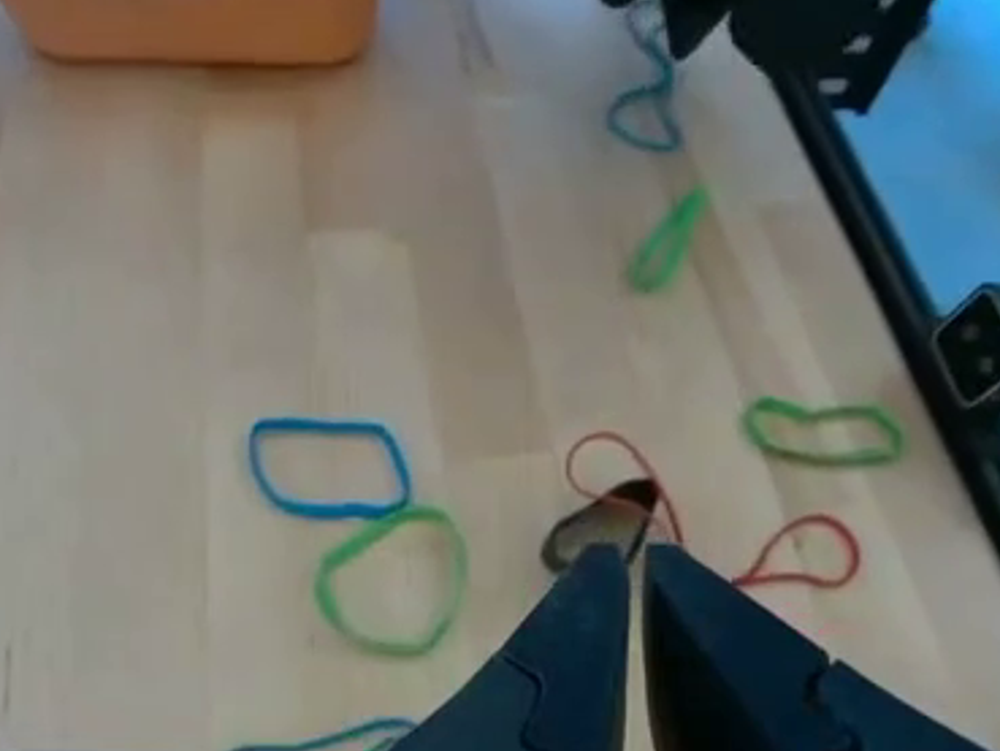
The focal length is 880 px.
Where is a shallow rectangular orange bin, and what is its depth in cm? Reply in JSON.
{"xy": [90, 20], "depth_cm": 42.5}
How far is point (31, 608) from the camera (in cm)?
31.0
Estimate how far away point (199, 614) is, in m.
0.32
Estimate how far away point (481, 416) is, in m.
0.38
